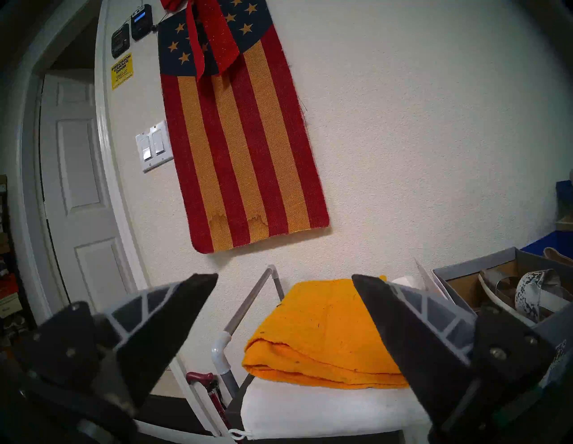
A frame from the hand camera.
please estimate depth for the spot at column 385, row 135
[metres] 0.451 metres
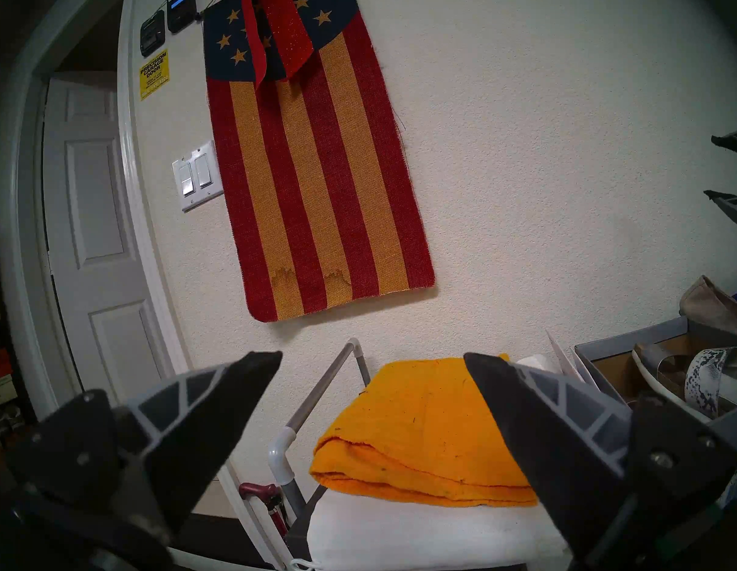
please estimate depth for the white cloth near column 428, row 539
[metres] 0.163 metres
